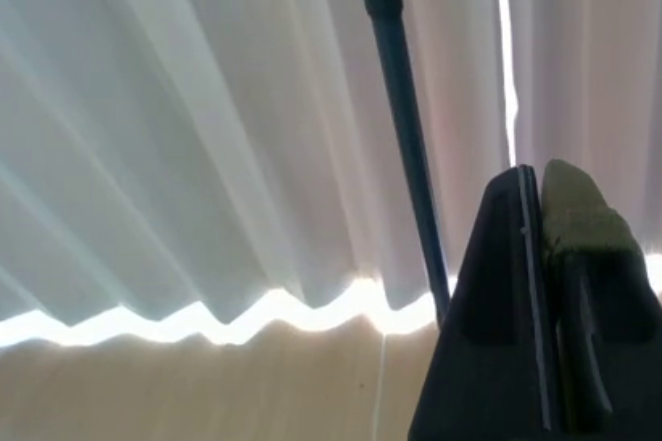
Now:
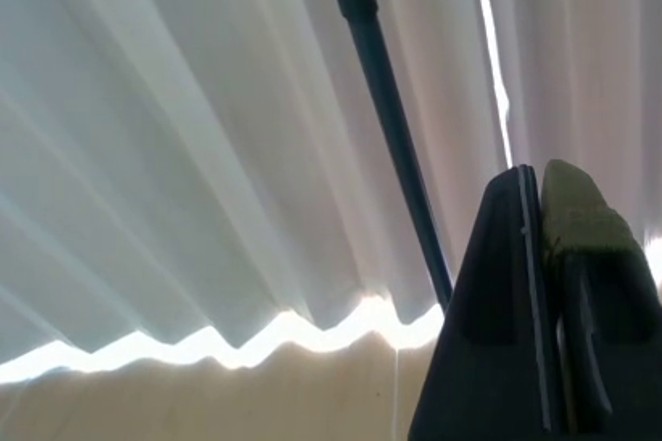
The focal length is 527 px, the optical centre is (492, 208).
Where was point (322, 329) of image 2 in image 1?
[313, 307]
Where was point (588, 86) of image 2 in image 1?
[600, 96]
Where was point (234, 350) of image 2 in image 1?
[222, 325]
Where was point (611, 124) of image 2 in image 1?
[619, 136]
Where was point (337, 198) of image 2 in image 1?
[338, 185]
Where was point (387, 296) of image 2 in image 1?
[378, 280]
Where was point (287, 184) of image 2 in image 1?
[290, 166]
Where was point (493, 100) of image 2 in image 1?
[502, 100]
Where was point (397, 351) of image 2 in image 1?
[384, 336]
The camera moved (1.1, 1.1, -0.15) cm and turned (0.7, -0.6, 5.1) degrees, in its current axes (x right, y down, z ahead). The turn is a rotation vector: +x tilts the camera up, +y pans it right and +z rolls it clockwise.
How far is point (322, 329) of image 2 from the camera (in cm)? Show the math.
Same point in image 1: (313, 307)
Lens distortion: small
Without the rotation = (313, 307) rotated by (-0.7, 0.6, -5.1) degrees = (328, 329)
Parallax in x = 328 − 322 = 6 px, too small to triangulate
Depth by eye ≈ 105.1 cm
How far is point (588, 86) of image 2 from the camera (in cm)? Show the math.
Same point in image 1: (600, 96)
Lens distortion: small
Without the rotation = (600, 96) rotated by (-0.7, 0.6, -5.1) degrees = (595, 93)
Parallax in x = 595 − 588 = 7 px, too small to triangulate
Depth by eye ≈ 77.5 cm
